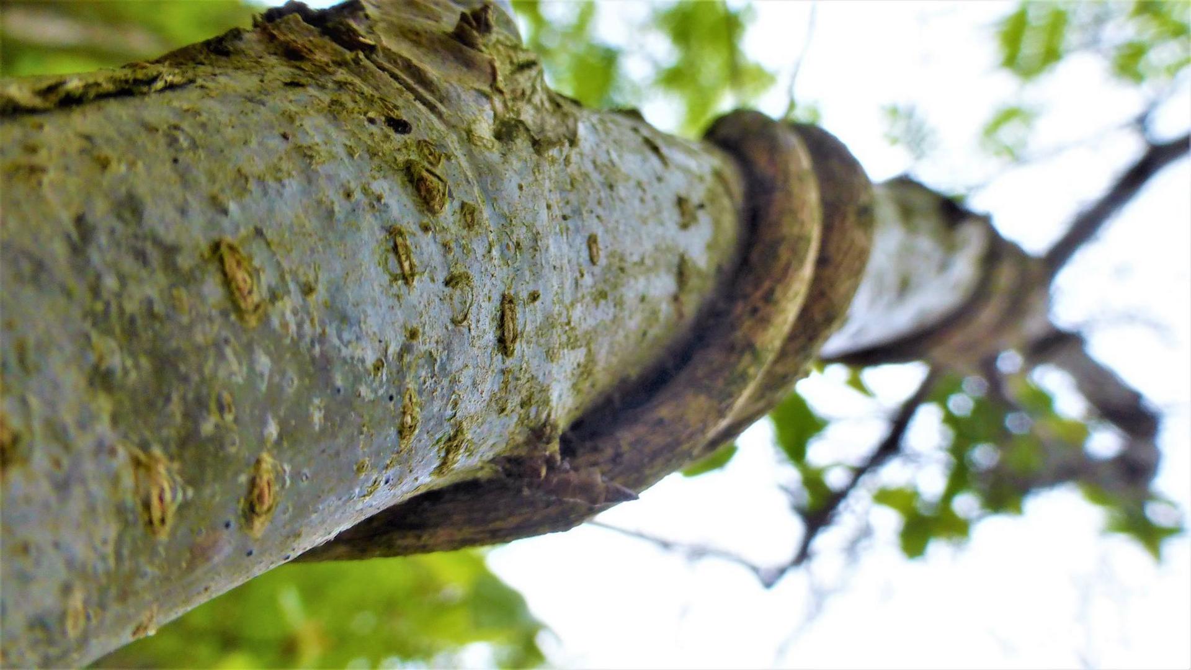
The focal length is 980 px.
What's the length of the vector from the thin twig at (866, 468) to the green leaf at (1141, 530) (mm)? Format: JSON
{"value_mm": 252}
